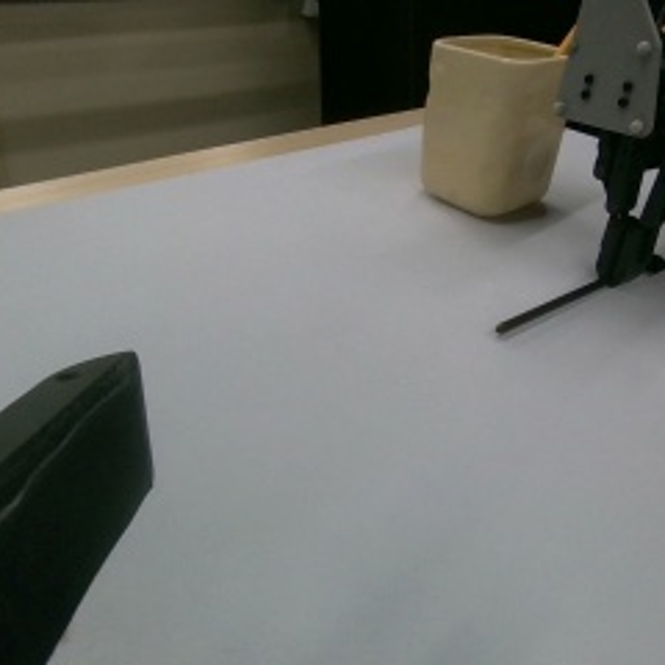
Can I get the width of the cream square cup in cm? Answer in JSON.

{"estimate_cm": 9.7}

